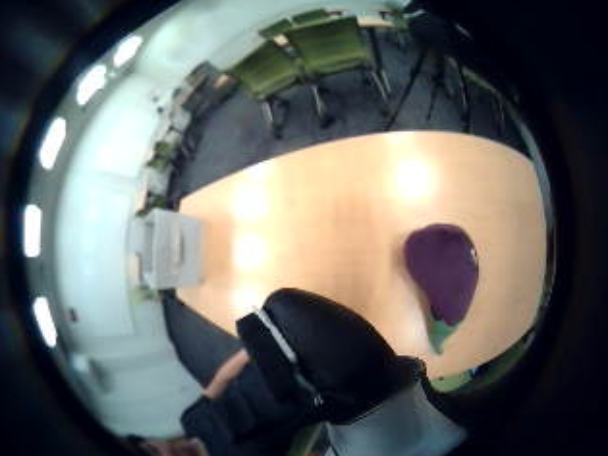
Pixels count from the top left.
**is the spot at pixel (249, 192) more distant from the lens than the spot at pixel (385, 250)**
yes

**From the camera, how far is the spot at pixel (358, 219)? [millimetres] Number only.**
257

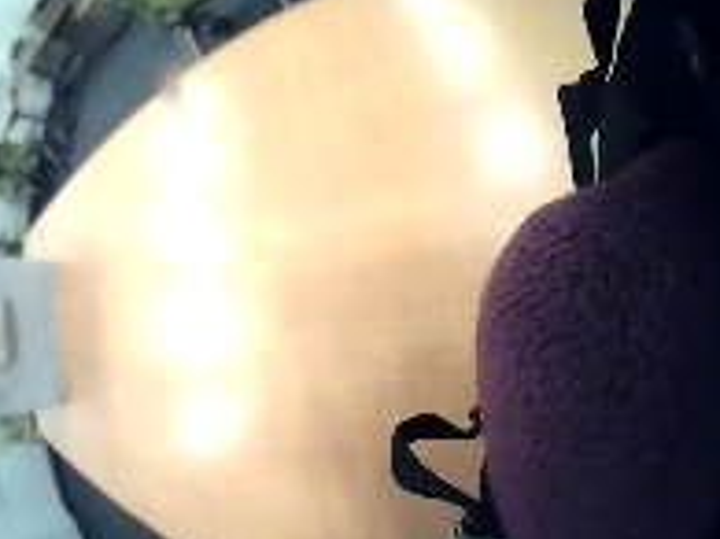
**is the spot at pixel (282, 330) more distant from the lens than the spot at pixel (123, 175)**
no

**From the camera, how far is the spot at pixel (94, 334)? [millimetres] Number only.**
196

